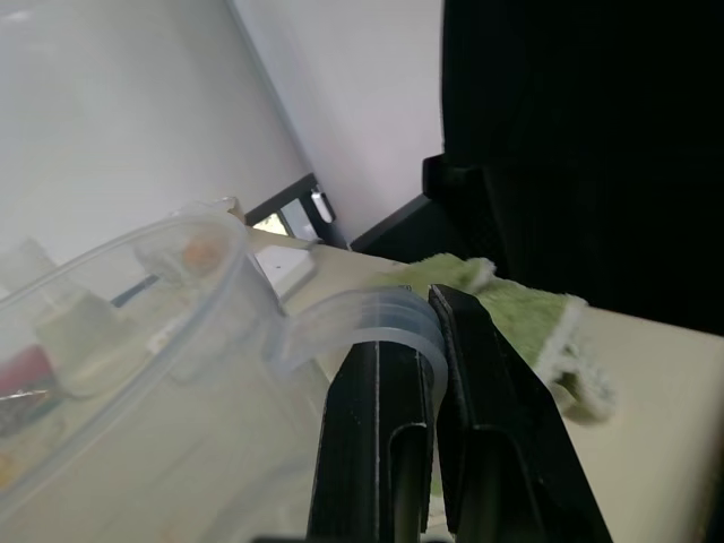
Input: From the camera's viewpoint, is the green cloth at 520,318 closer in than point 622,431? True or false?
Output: False
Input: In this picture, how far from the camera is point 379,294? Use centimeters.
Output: 8.5 centimeters
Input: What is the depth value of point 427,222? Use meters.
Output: 0.895 meters
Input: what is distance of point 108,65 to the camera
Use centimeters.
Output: 77.6 centimeters
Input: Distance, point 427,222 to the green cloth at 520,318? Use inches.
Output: 24.7 inches
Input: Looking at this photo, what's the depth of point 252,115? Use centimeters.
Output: 90.7 centimeters
